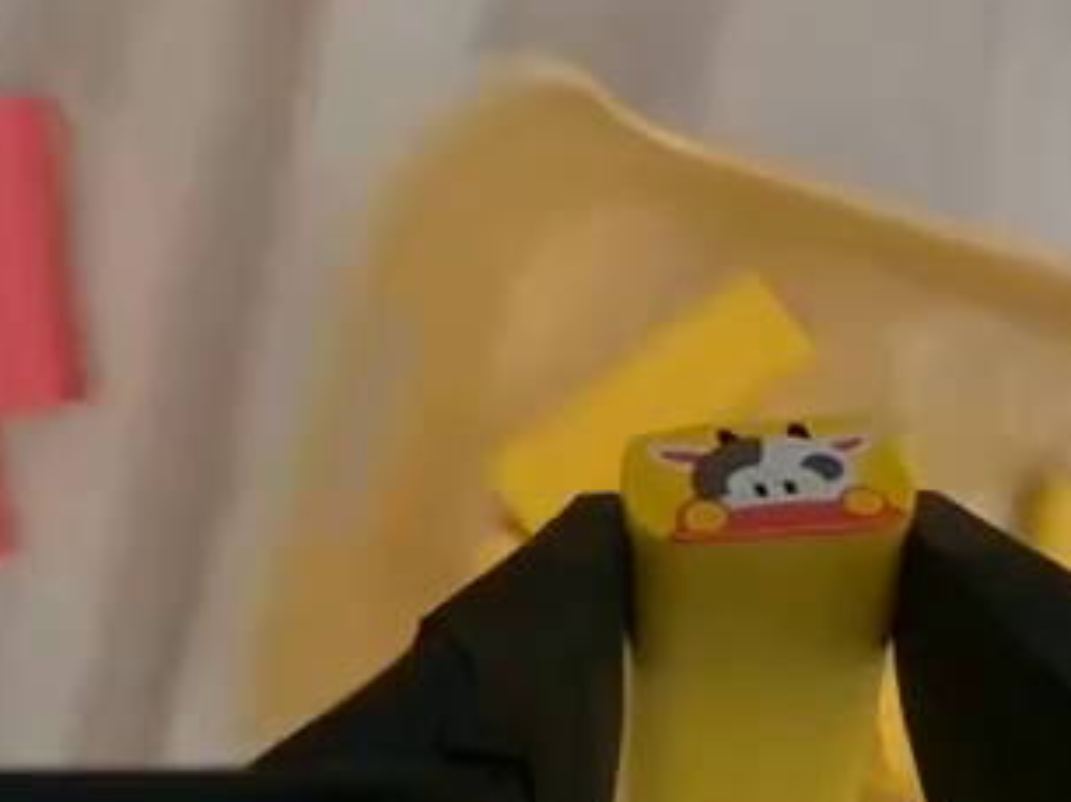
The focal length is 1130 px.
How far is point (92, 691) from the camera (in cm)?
27.8
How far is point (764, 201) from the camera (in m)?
0.233
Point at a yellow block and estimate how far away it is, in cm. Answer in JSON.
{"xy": [729, 348], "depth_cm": 24.0}
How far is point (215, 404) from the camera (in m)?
0.272
